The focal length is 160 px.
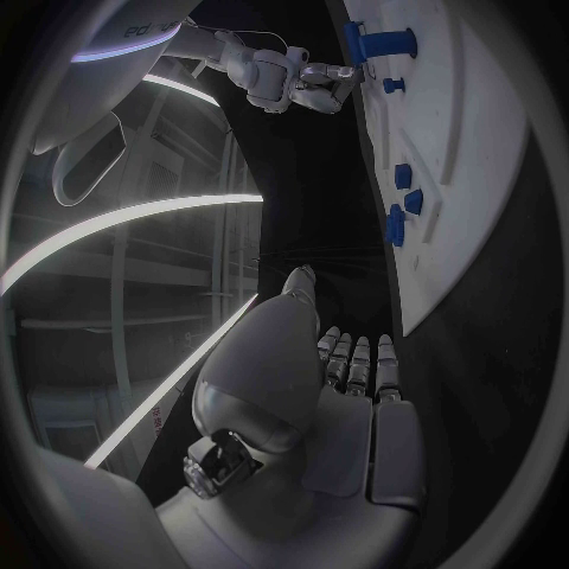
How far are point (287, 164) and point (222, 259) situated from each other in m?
1.651

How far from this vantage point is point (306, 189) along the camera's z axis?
4.186ft

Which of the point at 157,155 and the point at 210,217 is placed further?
the point at 210,217

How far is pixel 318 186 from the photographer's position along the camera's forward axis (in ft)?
3.958

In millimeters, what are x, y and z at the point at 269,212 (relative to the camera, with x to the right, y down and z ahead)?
(-176, -588, 1547)

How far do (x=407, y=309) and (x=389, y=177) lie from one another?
0.197 metres

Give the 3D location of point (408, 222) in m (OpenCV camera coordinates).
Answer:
(0.171, -0.072, 0.184)

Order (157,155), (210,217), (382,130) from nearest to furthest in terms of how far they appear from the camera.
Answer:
1. (382,130)
2. (157,155)
3. (210,217)

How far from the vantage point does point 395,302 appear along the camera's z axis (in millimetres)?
324

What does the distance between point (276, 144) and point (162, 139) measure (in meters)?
1.950

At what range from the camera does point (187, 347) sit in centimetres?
202.8

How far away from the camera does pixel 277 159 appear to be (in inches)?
48.86

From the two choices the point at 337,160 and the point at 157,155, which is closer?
the point at 337,160

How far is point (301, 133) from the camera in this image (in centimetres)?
100.8

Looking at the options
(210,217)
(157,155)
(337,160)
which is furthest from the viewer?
(210,217)

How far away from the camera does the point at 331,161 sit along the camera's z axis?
1.052 metres

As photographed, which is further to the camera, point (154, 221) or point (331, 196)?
point (154, 221)

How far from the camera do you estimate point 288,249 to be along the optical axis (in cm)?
146.2

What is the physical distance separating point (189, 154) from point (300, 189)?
6.852ft

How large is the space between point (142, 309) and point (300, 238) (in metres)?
2.014

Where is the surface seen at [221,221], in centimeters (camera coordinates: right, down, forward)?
(-106.8, -84.1, 240.0)

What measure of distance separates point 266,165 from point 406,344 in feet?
4.962

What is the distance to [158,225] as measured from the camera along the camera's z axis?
1.723 meters
